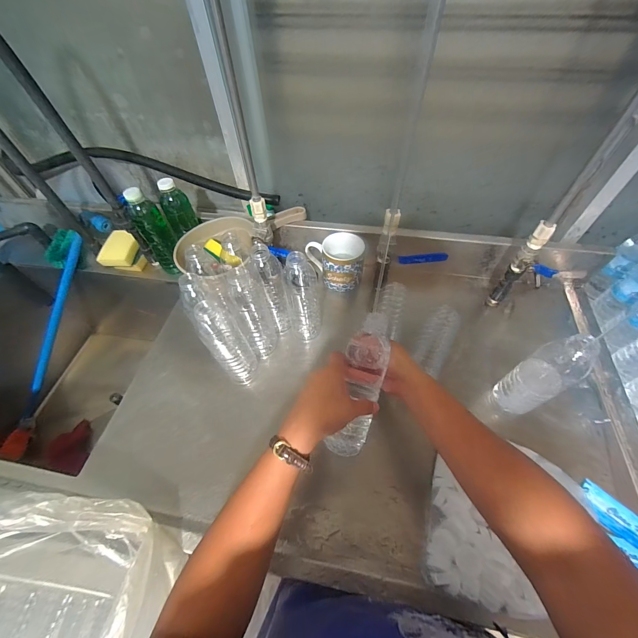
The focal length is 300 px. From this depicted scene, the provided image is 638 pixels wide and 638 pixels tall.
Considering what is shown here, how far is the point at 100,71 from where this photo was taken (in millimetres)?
615

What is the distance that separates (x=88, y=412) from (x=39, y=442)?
13.0 centimetres

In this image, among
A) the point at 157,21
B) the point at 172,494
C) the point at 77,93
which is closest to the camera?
the point at 172,494

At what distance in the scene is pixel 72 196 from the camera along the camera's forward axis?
0.746 meters

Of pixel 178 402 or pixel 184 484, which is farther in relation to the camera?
pixel 178 402

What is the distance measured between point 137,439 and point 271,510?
32.6 centimetres

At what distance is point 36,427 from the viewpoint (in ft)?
2.815

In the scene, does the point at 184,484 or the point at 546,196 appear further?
the point at 546,196

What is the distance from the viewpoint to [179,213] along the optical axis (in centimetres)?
64.4

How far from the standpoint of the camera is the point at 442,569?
389 mm

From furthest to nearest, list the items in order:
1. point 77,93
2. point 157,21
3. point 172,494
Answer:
point 77,93, point 157,21, point 172,494

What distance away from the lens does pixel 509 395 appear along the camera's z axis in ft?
1.609

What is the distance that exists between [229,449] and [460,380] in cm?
43.9

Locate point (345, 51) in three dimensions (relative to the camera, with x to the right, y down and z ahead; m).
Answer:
(0.055, -0.570, 0.643)

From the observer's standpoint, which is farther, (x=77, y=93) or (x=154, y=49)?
(x=77, y=93)

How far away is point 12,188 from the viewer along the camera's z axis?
85.0 centimetres

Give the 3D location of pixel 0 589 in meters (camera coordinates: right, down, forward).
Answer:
(-0.554, 0.471, 0.525)

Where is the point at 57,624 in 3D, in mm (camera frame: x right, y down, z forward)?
(-454, 530, 523)

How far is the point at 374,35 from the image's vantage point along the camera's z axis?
62.6 cm

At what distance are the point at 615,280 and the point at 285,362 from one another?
0.656 m

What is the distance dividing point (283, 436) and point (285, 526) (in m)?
0.210

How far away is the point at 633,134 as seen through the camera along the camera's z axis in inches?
18.78

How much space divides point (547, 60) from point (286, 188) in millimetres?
578
